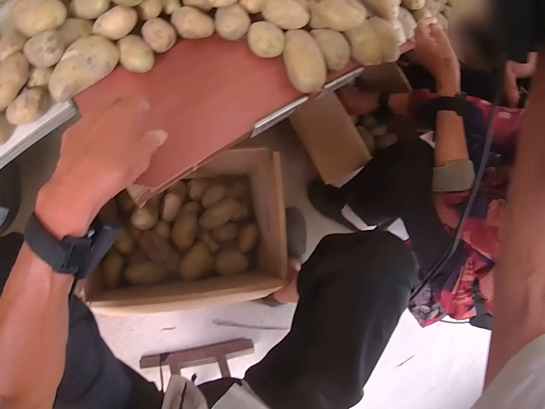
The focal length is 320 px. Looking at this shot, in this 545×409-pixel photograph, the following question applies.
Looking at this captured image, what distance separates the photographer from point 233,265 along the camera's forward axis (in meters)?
0.748

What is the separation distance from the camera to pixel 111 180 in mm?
238

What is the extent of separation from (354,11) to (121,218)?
2.102ft

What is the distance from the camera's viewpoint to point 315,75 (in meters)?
0.460

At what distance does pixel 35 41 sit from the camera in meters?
0.300

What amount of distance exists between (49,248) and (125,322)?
1.991 feet

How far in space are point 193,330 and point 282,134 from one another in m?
0.660

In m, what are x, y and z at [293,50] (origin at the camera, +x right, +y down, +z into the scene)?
(0.038, -0.239, 0.457)

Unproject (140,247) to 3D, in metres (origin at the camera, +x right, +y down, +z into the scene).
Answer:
(-0.300, 0.098, 0.684)

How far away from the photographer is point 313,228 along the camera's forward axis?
0.876 meters

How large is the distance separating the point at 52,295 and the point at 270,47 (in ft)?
1.447

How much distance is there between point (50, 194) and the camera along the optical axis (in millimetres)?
216

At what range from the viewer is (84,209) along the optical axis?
0.721ft

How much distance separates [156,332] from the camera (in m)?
0.737

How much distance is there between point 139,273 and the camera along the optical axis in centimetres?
68.0

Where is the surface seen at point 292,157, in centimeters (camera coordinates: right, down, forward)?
(6.4, -15.0, 102.5)

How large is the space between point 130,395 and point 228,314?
0.465 meters
